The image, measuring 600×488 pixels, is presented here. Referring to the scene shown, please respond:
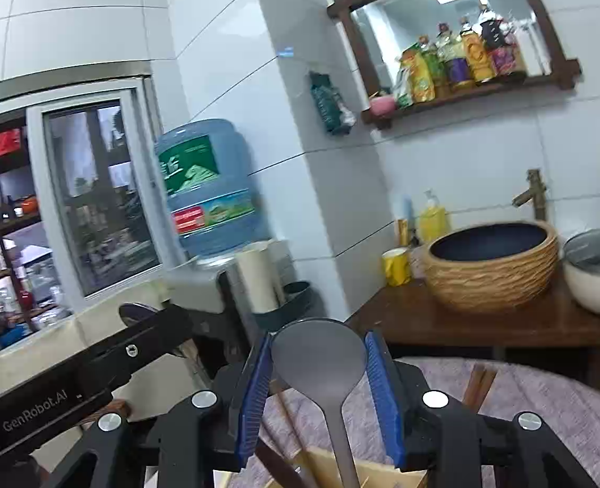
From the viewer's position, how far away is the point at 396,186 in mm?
1129

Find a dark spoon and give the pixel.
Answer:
(285, 469)

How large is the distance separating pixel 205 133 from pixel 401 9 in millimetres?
801

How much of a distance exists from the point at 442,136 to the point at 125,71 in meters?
1.152

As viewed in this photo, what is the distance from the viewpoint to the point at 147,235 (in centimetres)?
106.0

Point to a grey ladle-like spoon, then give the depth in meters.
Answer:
[319, 359], 0.110 meters

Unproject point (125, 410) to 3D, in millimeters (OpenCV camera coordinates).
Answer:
(-461, 423, 667)

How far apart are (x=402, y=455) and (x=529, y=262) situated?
67.8cm

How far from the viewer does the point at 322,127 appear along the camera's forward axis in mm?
920

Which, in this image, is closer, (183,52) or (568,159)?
(568,159)

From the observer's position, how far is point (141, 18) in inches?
38.11

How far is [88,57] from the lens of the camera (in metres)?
0.829

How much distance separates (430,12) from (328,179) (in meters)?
0.703

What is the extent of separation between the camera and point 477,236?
87.3cm

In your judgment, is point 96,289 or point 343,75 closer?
point 96,289

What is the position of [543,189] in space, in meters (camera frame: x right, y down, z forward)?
(0.697, -0.167, 0.730)

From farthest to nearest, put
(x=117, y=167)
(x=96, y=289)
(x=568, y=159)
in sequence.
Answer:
1. (x=117, y=167)
2. (x=96, y=289)
3. (x=568, y=159)

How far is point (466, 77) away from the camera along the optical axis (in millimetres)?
770

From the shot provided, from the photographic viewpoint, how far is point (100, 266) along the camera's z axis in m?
0.928
